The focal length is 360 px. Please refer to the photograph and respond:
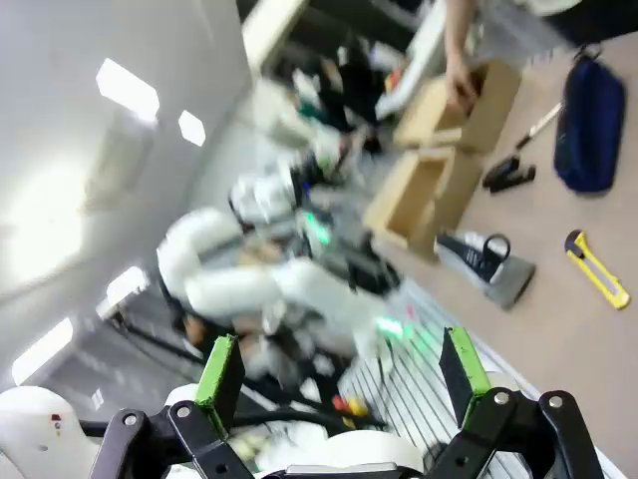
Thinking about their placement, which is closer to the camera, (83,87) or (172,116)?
(83,87)

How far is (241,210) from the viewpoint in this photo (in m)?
1.161

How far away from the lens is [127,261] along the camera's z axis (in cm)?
426.5

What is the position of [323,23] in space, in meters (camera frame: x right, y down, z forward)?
(0.076, -3.679, 5.205)

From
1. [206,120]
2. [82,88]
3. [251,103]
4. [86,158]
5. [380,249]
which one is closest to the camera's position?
[380,249]

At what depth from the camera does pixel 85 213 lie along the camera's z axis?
2.642 metres

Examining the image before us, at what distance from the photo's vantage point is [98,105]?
2.090 meters

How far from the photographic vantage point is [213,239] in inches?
40.14

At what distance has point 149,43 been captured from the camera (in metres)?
2.258

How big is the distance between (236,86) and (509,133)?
5.269m

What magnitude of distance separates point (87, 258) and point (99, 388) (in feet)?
4.417

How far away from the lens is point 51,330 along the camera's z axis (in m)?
2.756

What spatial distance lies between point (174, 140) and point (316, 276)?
143.81 inches

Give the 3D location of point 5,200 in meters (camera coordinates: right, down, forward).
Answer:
(-1.811, -0.275, 1.532)

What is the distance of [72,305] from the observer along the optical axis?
3.059m

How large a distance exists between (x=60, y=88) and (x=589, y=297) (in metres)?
2.418

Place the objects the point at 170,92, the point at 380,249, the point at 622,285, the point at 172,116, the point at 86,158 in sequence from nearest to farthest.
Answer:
the point at 622,285
the point at 380,249
the point at 86,158
the point at 170,92
the point at 172,116

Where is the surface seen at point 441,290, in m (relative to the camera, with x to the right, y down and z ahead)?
(0.243, 0.086, 0.694)

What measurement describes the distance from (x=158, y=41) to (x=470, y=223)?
2.776 meters

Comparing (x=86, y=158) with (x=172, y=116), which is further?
(x=172, y=116)

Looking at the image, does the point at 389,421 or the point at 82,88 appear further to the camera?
the point at 82,88

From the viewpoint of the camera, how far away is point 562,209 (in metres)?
0.460

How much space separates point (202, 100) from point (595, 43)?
4324 millimetres
